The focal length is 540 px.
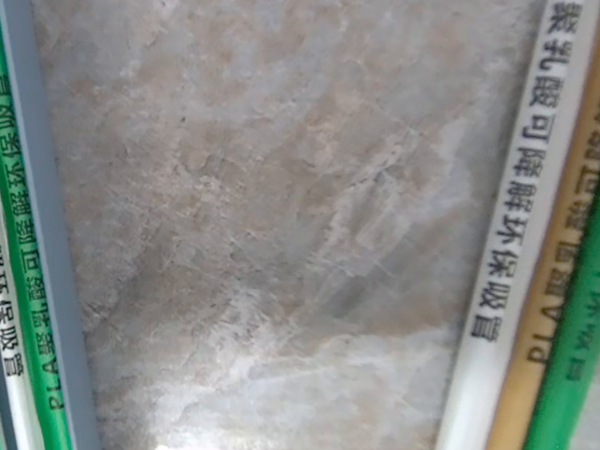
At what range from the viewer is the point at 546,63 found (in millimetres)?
148

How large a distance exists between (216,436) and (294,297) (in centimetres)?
4.4

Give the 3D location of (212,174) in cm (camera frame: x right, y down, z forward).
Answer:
(-2.4, -1.3, 14.6)

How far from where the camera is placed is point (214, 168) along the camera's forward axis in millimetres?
146

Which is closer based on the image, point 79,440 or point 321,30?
point 79,440

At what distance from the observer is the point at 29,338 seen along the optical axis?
13.6 centimetres

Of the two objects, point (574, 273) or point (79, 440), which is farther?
point (574, 273)

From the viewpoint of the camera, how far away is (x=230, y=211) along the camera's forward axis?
0.486ft

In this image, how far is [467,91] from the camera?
0.152 meters

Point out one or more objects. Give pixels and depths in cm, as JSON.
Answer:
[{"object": "white straw", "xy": [540, 134], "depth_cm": 14.9}]

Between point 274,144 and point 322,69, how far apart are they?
2.1 centimetres

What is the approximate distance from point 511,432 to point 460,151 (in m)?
0.066

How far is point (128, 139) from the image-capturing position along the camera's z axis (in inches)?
5.63

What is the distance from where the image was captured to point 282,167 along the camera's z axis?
0.488 feet

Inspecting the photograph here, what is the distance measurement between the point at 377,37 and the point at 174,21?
0.170 feet

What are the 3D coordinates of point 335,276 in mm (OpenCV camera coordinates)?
(8, 13, 153)

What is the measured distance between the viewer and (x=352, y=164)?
0.494ft
